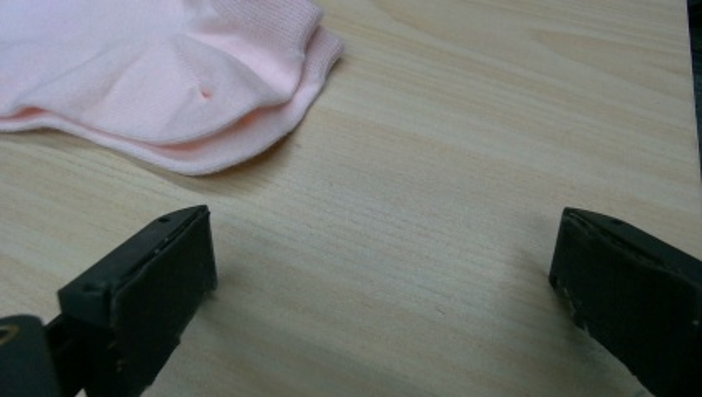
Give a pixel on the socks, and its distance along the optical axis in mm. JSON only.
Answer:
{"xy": [166, 75], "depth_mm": 135}

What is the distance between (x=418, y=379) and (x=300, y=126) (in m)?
0.085

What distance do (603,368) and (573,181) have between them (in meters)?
0.054

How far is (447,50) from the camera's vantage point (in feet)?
0.462

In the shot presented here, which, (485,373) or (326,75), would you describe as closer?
(485,373)

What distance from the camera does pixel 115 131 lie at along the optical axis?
12.3 centimetres

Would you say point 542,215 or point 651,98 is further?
point 651,98

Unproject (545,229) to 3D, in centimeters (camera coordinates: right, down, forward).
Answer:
(5.7, 0.9, 10.5)

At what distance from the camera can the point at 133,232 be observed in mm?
106

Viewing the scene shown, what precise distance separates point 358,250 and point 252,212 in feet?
0.112

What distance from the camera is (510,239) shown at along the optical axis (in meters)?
0.104

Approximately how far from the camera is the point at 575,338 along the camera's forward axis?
0.092 m

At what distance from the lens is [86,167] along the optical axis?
0.382 ft

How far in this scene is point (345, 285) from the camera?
0.098 meters

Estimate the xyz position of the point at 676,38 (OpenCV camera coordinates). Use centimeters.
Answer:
(13.0, -6.4, 14.3)

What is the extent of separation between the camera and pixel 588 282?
74mm

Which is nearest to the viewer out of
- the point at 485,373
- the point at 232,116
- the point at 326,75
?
the point at 485,373

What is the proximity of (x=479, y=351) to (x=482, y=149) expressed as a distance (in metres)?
0.062
